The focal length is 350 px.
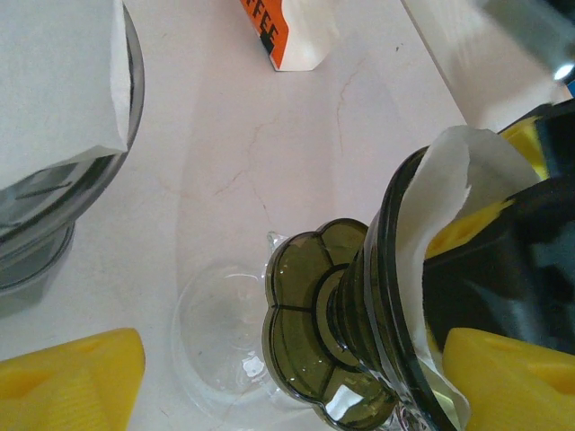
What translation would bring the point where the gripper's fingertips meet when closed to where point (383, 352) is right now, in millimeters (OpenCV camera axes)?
(25, 3, 3)

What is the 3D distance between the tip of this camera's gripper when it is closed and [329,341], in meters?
0.067

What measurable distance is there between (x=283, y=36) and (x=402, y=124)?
20.9 cm

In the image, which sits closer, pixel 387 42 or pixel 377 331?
pixel 377 331

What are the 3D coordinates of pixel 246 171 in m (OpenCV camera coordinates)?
(-0.035, -0.038, 0.304)

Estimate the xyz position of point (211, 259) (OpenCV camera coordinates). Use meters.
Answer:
(-0.056, 0.033, 0.260)

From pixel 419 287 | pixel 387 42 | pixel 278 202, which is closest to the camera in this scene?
pixel 419 287

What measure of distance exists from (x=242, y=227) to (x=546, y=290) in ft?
0.706

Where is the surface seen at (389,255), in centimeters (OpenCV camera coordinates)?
(2.6, 1.0, 9.1)

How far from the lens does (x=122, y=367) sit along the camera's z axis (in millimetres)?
85

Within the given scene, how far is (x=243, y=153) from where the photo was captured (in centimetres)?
30.8

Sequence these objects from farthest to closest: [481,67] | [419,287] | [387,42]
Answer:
[481,67] → [387,42] → [419,287]

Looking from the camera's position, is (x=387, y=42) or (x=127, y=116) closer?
(x=127, y=116)

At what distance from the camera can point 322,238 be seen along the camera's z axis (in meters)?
0.173

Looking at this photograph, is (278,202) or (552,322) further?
(278,202)

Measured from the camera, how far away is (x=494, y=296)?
10.0 centimetres

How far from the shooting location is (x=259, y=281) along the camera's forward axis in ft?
0.907

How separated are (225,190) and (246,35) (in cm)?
17.9

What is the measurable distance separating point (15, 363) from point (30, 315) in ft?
0.490

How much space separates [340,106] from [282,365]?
328mm

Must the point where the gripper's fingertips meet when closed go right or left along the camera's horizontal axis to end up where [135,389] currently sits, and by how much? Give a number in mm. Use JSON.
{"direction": "left", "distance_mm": 41}

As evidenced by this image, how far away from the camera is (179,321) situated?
0.234 meters

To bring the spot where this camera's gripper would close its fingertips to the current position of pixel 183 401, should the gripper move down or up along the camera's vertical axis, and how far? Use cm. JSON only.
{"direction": "down", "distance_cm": 8.2}

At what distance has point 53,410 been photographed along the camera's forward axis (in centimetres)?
6.1

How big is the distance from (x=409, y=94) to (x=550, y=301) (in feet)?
1.507

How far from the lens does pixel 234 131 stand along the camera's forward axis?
310 millimetres

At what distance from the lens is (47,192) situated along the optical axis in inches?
2.51
